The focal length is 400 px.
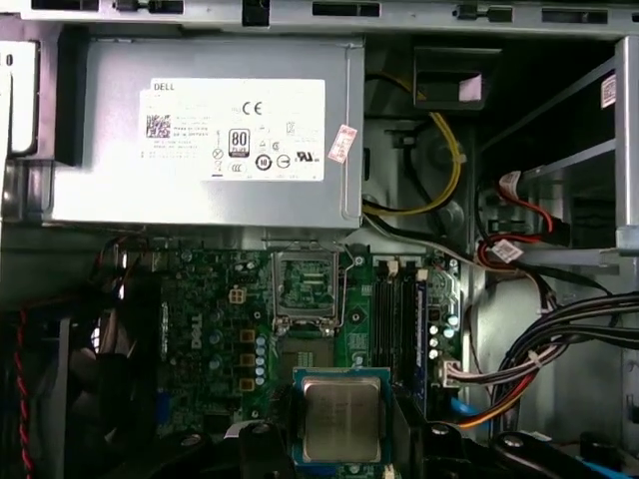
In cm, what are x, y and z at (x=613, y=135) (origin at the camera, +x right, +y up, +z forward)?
(12.9, 4.8, 17.2)

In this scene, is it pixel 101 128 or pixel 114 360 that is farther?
pixel 114 360

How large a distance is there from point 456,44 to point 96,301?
0.212m

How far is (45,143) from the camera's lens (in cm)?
15.2

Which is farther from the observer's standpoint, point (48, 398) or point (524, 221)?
point (524, 221)

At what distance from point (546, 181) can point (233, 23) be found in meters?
0.196

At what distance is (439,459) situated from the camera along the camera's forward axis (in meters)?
0.094

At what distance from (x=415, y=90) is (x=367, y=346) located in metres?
0.197

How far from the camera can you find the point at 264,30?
159 millimetres

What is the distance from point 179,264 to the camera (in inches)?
11.96

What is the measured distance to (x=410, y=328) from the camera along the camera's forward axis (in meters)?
0.294

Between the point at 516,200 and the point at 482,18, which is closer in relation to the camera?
the point at 482,18

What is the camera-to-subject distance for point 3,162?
5.88 inches

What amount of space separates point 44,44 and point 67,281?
111 millimetres

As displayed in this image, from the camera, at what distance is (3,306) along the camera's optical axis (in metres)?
0.150

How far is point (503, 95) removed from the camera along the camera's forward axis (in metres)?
0.233

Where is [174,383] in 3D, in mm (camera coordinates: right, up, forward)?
(-111, -107, 300)

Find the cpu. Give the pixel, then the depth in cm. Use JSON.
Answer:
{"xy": [342, 419], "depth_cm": 14.7}
